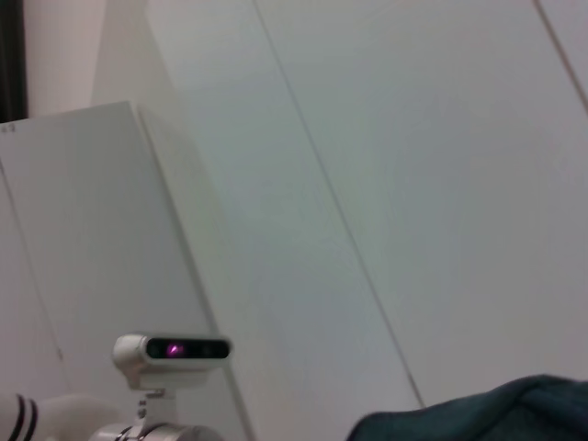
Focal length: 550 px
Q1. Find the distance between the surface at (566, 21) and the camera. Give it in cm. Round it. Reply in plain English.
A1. The surface at (566, 21) lies at roughly 42 cm from the camera.

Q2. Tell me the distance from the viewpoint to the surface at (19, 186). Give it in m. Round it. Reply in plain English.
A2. The surface at (19, 186) appears at a camera distance of 1.17 m.

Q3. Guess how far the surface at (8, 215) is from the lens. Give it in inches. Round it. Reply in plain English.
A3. In this image, the depth of the surface at (8, 215) is roughly 45 in.

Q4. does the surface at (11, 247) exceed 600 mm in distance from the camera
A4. yep

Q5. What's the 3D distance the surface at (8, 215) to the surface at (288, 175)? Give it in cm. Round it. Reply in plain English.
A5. The actual distance between the surface at (8, 215) and the surface at (288, 175) is close to 67 cm.

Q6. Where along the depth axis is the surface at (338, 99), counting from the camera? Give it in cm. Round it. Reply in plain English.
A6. The surface at (338, 99) is at a depth of 67 cm.

